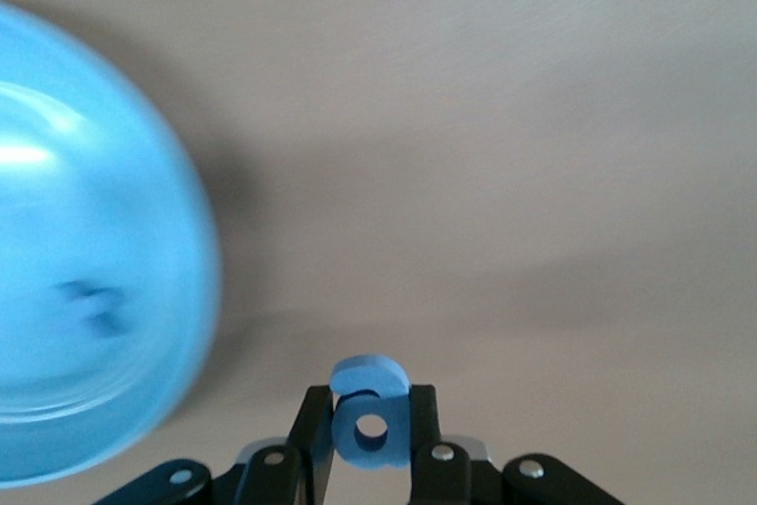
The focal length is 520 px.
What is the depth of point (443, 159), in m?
0.22
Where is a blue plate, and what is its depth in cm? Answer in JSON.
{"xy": [97, 283], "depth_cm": 21.9}
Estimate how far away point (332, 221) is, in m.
0.23
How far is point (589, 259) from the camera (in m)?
0.24
